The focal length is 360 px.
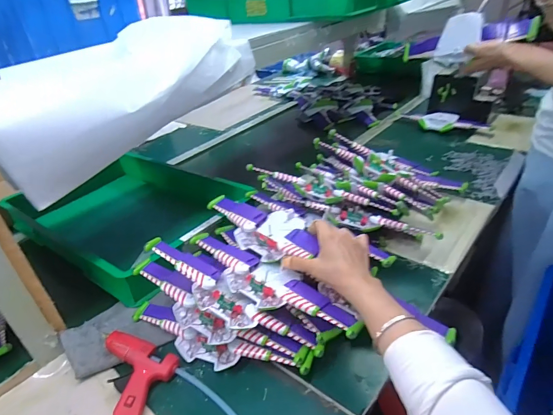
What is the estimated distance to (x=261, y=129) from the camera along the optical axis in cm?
145.0

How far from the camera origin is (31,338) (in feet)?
1.577

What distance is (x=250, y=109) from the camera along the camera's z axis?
1.580 metres

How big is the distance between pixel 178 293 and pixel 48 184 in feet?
0.787

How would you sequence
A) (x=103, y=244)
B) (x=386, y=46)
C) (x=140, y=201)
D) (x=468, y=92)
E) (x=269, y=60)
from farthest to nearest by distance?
(x=386, y=46)
(x=468, y=92)
(x=140, y=201)
(x=269, y=60)
(x=103, y=244)

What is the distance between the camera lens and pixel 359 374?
527 millimetres

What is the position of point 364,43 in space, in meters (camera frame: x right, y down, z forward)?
(0.484, -0.934, 2.251)

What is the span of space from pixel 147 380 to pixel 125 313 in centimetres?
14.9

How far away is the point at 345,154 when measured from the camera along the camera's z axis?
823mm

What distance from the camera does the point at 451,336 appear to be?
54.4 cm

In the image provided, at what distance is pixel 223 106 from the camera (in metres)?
1.625

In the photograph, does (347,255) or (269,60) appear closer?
(347,255)

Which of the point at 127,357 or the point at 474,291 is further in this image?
the point at 474,291

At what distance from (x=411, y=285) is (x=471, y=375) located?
1.092ft

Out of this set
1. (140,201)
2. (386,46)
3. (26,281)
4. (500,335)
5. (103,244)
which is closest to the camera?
(26,281)

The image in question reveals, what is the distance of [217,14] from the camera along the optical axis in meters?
1.047

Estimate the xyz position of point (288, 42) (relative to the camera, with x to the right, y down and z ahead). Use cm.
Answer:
(1.9, -36.1, 84.7)

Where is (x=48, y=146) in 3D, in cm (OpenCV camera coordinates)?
(-29.7, -7.9, 44.7)

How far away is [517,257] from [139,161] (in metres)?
1.053

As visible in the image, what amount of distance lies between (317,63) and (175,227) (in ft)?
4.627

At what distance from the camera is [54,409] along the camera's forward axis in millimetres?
452

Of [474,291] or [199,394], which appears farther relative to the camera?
[474,291]

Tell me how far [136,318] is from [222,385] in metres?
0.187
